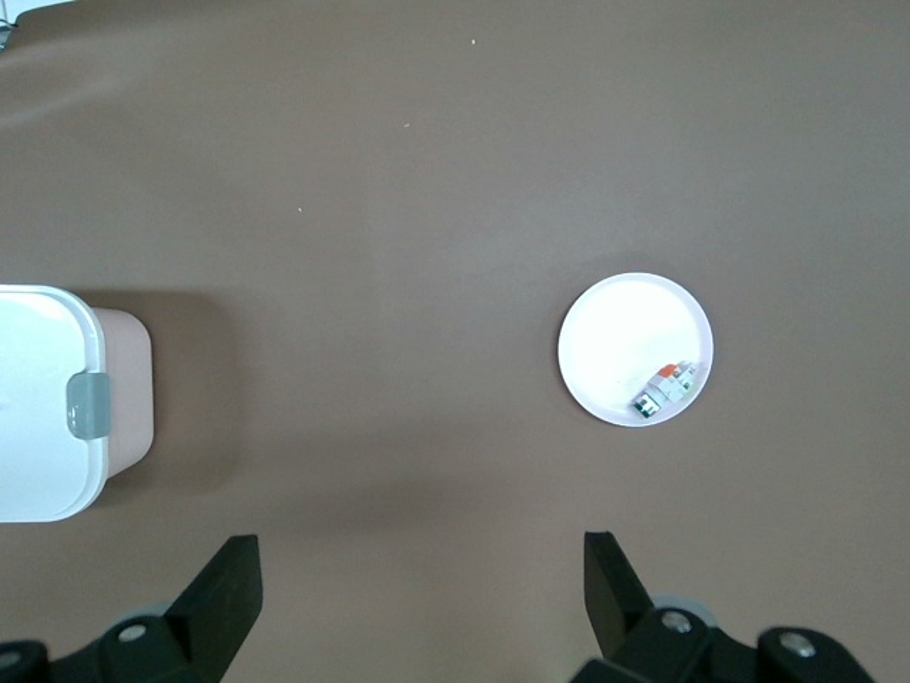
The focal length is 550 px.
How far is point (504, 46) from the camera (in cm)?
66.4
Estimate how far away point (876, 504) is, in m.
0.67
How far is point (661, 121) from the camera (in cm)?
66.1
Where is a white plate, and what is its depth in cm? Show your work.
Pixel: (636, 350)
Opposite edges: (558, 350), (713, 350)
Span in the image = 713 - 558 = 155 px
True span ≈ 18.5 cm
Depth = focal length × true span / span in the image = 550 × 18.5 / 155 = 65.6 cm
